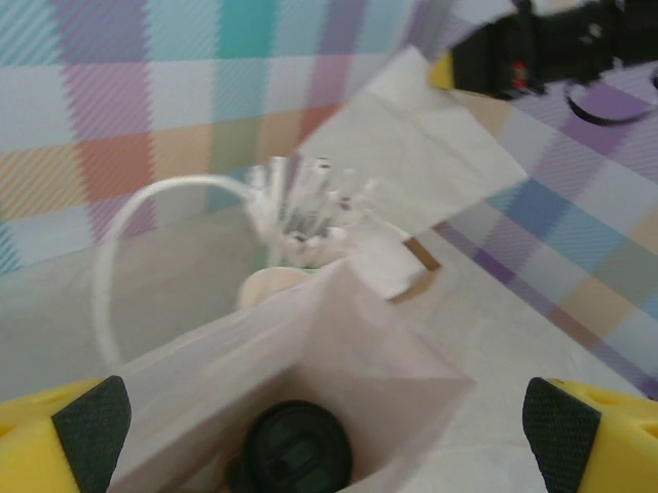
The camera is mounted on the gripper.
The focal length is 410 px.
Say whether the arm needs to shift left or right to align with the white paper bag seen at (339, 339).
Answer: right
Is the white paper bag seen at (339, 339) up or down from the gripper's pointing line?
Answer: down
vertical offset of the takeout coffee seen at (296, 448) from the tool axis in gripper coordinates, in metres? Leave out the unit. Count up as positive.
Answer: -0.203
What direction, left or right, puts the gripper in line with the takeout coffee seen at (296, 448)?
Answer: left
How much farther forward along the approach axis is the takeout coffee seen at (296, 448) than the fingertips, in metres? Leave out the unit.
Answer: 0.142
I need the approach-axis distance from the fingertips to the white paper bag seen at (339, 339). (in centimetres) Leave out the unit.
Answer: 17.2
